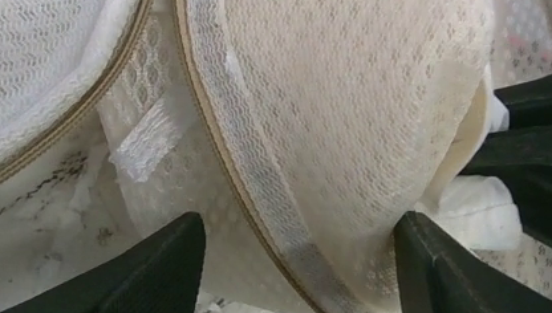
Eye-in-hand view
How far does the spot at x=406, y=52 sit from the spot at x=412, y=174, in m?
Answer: Somewhere around 0.027 metres.
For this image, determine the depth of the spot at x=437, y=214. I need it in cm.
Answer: Around 14.6 centimetres.
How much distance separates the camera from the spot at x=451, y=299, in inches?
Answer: It's roughly 3.5 inches from the lens.
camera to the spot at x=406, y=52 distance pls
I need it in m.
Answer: Around 0.121 metres.
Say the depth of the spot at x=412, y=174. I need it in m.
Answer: Roughly 0.127 metres from the viewpoint.
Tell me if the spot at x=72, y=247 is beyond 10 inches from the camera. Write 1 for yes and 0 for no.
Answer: 0
